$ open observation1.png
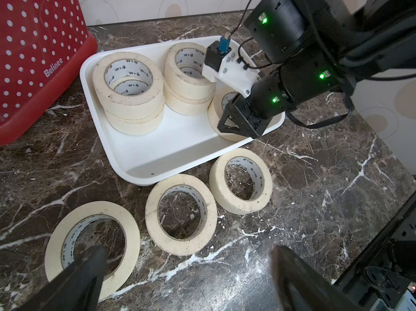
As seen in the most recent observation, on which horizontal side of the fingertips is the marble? Left
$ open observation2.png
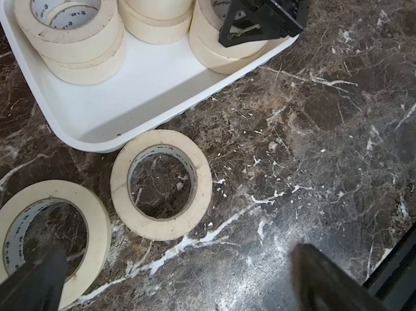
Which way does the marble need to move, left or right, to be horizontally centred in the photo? Left
